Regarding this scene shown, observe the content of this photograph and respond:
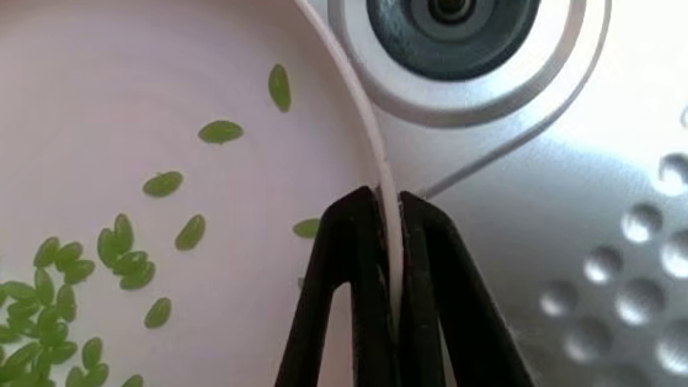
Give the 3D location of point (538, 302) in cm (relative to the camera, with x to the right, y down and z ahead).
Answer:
(4.0, 2.3, 16.4)

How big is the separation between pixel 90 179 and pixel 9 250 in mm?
26

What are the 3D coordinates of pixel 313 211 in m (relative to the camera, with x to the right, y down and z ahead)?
(-0.006, 0.004, 0.164)

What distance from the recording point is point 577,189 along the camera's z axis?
6.39 inches

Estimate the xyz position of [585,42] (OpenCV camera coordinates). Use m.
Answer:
(0.047, -0.029, 0.161)

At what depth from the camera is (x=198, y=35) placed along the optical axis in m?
0.160

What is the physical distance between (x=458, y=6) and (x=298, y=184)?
0.049 m

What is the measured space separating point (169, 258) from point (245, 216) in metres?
0.020

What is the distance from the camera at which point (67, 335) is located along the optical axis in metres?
0.176

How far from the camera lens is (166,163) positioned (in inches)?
6.68

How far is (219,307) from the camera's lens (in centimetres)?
17.2

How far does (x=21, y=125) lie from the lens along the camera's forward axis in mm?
171

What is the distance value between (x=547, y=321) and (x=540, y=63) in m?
0.052

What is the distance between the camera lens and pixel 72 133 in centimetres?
17.1

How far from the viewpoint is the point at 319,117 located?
0.530 feet

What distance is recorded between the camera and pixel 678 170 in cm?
15.8

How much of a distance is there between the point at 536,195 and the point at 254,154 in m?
0.058
